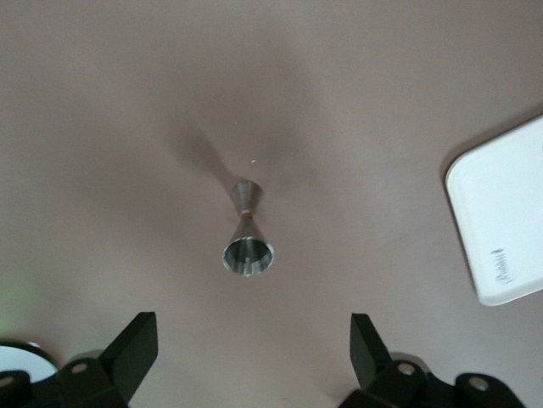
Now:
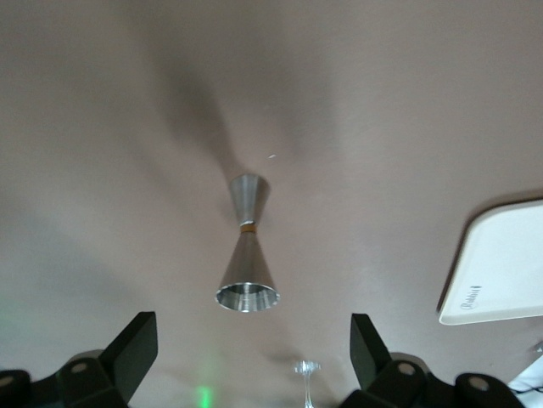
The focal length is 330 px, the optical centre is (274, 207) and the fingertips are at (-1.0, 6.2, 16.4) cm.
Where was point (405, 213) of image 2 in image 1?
[383, 185]
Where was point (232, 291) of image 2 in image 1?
[234, 260]
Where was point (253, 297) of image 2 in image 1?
[256, 264]
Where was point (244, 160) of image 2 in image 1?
[234, 169]
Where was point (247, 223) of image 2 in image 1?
[245, 212]
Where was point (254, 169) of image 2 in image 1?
[244, 176]
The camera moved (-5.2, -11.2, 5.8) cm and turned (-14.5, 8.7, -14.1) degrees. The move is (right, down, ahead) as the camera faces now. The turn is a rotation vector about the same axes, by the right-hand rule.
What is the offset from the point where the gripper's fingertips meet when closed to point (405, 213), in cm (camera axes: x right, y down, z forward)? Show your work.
Match in image 1: (383, 185)
Lens distortion: small
Without the rotation = (383, 185) rotated by (14.5, -8.7, 14.1) degrees = (345, 123)
Disparity in y = 123 − 213 = -90 px
Pixels from centre = 123 − 207 = -84 px
Depth = (focal length × move down − pixels from centre × move ahead) ÷ disparity = (330 × (-11.2) − (-84) × 5.8) ÷ (-90) = (-3696 − (-487.2)) ÷ (-90) = -3208.8 ÷ (-90) = 35.7 cm
Right of the camera = (x − centre x) × depth ÷ focal length = (405 − 274) × 35.7 ÷ 330 = 14.2 cm
Down from the camera = (y − centre y) × depth ÷ focal length = (213 − 207) × 35.7 ÷ 330 = 0.6 cm
Offset = (right, down, depth) − fingertips = (14.2, 0.6, 35.7) − (-1.0, 6.2, 16.4) = (15.2, -5.6, 19.3) cm
Between the fingers? no
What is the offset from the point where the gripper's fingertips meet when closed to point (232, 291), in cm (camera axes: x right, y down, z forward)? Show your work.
Match in image 1: (234, 260)
Lens distortion: small
Without the rotation = (234, 260) rotated by (14.5, -8.7, 14.1) degrees = (181, 159)
Disparity in y = 159 − 291 = -132 px
Pixels from centre = 159 − 207 = -48 px
Depth = (focal length × move down − pixels from centre × move ahead) ÷ disparity = (330 × (-11.2) − (-48) × 5.8) ÷ (-132) = (-3696 − (-278.4)) ÷ (-132) = -3417.6 ÷ (-132) = 25.9 cm
Right of the camera = (x − centre x) × depth ÷ focal length = (232 − 274) × 25.9 ÷ 330 = -3.3 cm
Down from the camera = (y − centre y) × depth ÷ focal length = (291 − 207) × 25.9 ÷ 330 = 6.6 cm
Offset = (right, down, depth) − fingertips = (-3.3, 6.6, 25.9) − (-1.0, 6.2, 16.4) = (-2.3, 0.4, 9.5) cm
Between the fingers? no
